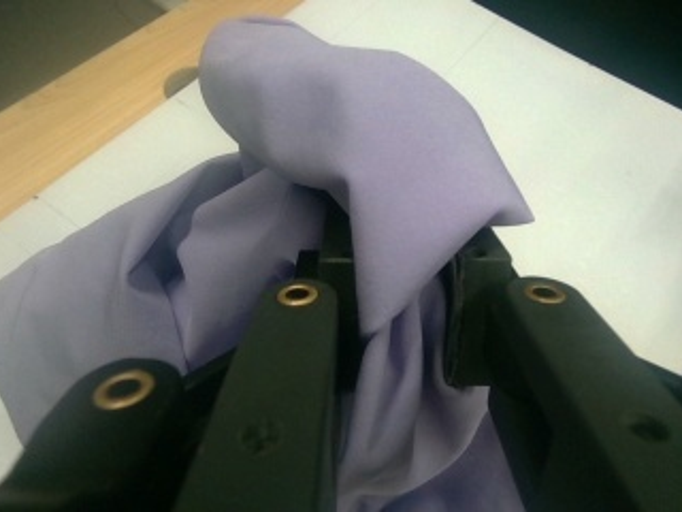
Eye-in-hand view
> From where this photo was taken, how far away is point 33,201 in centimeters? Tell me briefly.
34.5 centimeters, roughly.
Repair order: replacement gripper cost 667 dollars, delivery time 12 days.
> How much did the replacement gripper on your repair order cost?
667 dollars
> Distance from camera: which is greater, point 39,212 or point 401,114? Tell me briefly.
It's point 39,212.
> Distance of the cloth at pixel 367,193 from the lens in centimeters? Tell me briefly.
About 9.3 centimeters.
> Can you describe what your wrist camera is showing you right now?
My dark gripper is holding a bunched-up piece of light purple cloth. Beneath it is a white surface, with a strip of light wood along one side. The far corners of the view are dark.
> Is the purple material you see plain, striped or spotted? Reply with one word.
Plain
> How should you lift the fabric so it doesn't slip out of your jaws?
Grip firmly and lift slowly
